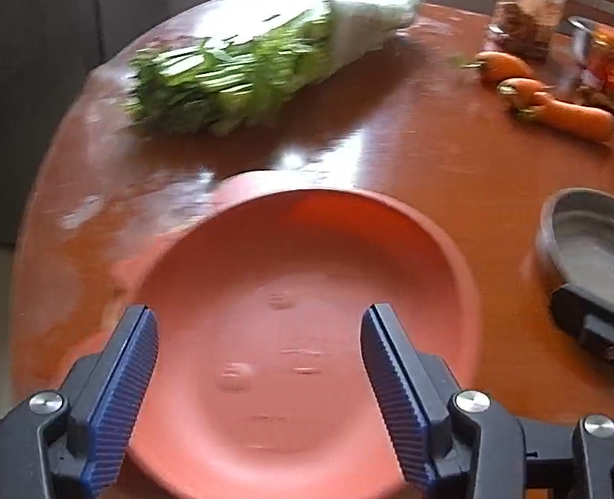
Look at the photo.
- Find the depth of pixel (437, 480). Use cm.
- The camera is 7.0 centimeters from pixel (437, 480).
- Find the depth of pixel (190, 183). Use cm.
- The camera is 27.8 centimeters from pixel (190, 183).
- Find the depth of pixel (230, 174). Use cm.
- The camera is 28.9 centimeters from pixel (230, 174).
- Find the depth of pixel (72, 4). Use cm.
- The camera is 64.2 centimeters from pixel (72, 4).
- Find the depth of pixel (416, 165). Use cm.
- The camera is 32.5 centimeters from pixel (416, 165).
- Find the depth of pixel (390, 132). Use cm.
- The camera is 35.3 centimeters from pixel (390, 132).
